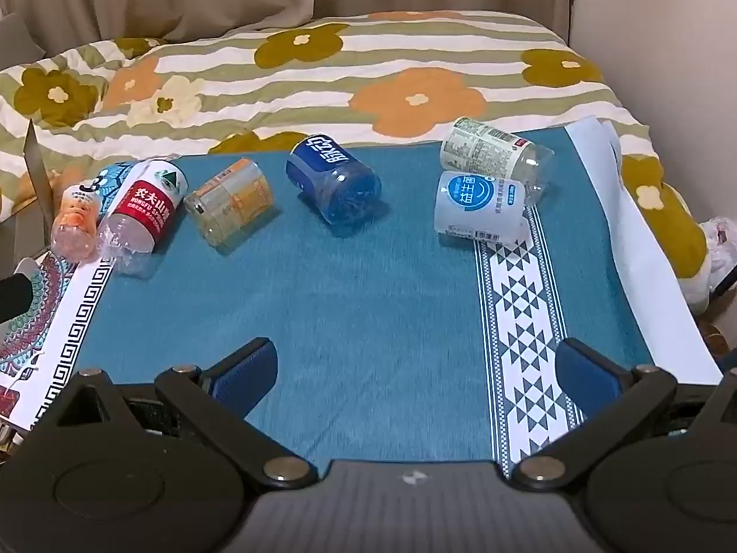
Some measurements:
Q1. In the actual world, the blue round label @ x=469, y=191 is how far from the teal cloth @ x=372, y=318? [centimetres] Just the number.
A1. 13.4

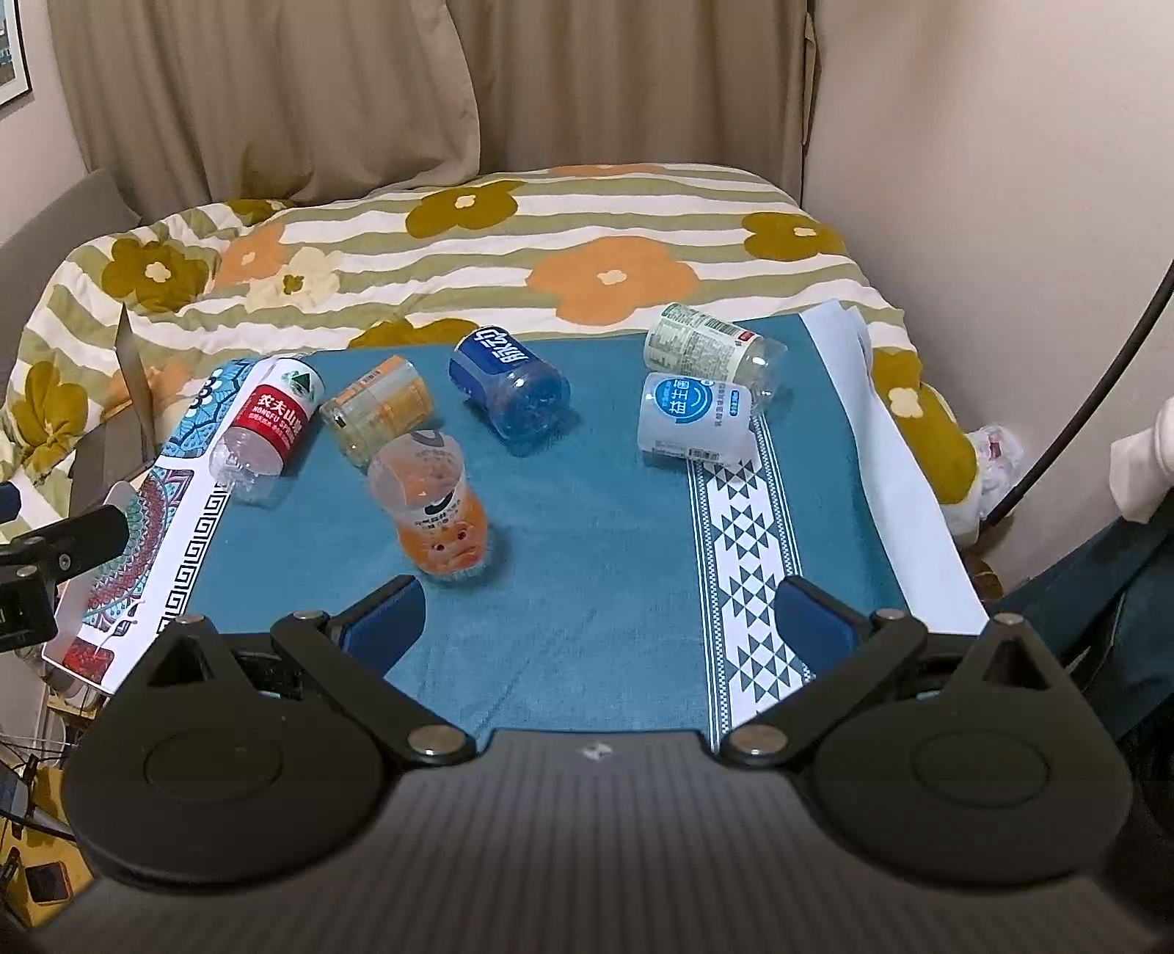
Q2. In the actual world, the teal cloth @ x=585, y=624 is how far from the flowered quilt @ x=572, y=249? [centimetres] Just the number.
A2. 80.7

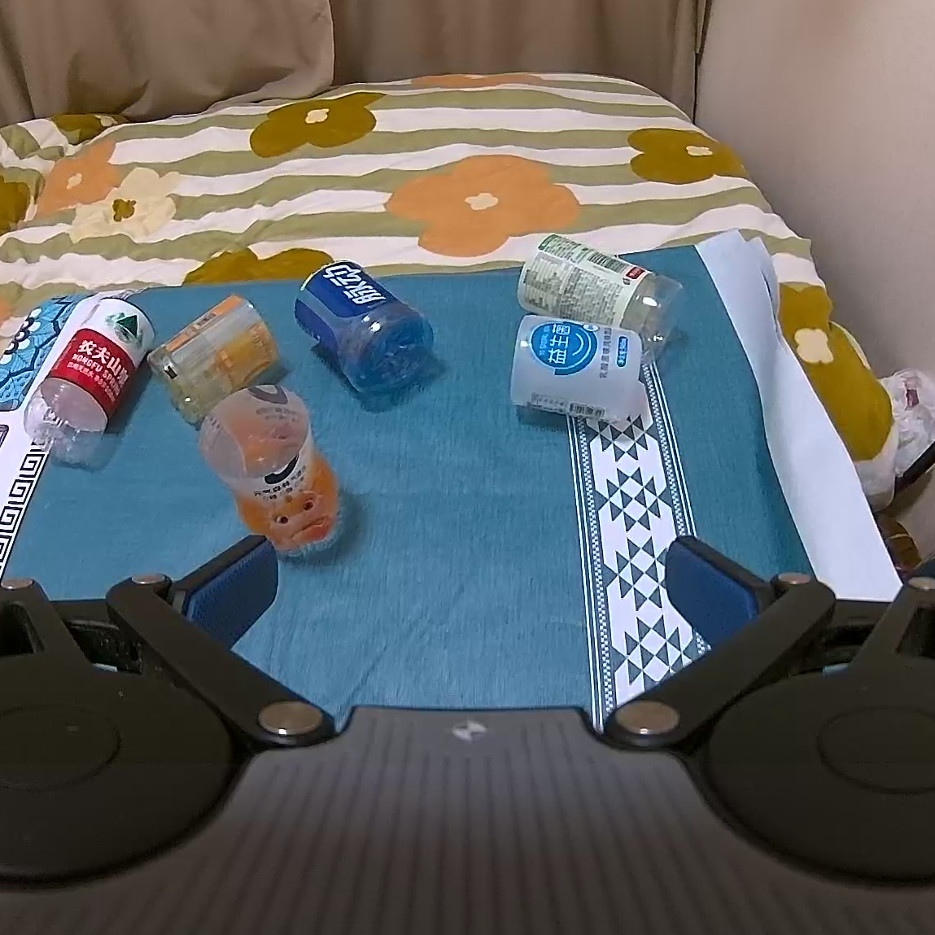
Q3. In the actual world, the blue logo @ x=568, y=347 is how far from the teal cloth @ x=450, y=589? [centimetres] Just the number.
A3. 15.4

